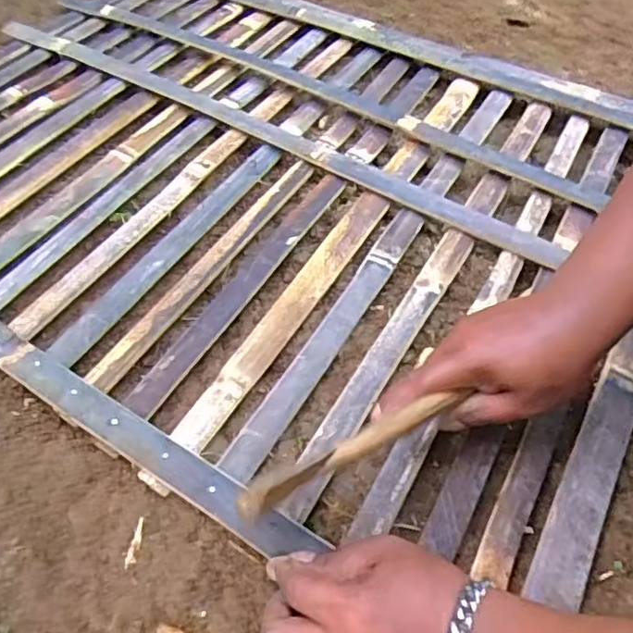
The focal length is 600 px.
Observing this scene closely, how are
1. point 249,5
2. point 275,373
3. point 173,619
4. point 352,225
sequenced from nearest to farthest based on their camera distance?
point 173,619 → point 275,373 → point 352,225 → point 249,5

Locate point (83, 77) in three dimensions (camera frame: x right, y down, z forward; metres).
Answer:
(-0.300, -0.309, 0.716)

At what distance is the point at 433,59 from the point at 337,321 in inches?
16.26

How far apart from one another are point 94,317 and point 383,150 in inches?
14.37

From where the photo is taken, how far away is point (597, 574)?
1.513ft

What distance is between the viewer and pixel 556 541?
17.96 inches

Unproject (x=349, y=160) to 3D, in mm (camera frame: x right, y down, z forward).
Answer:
(35, -170, 633)

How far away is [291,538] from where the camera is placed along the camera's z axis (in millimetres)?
431

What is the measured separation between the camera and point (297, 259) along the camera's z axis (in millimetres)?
582

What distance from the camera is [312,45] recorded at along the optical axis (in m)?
0.780

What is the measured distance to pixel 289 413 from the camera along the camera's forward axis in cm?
48.9

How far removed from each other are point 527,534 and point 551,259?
24.6 cm

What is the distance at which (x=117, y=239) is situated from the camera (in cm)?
57.3

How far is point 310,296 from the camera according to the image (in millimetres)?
547

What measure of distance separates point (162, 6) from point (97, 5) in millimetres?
94

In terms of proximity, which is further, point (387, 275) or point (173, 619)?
point (387, 275)

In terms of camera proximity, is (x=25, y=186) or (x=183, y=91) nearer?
(x=25, y=186)

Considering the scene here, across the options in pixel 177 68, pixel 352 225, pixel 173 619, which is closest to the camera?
pixel 173 619

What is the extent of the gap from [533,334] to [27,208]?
49.7 cm

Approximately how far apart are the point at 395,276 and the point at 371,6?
20.62 inches

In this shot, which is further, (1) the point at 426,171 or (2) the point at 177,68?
(2) the point at 177,68

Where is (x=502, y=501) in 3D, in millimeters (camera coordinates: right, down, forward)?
(133, 130, 471)

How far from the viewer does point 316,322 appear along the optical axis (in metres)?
0.543
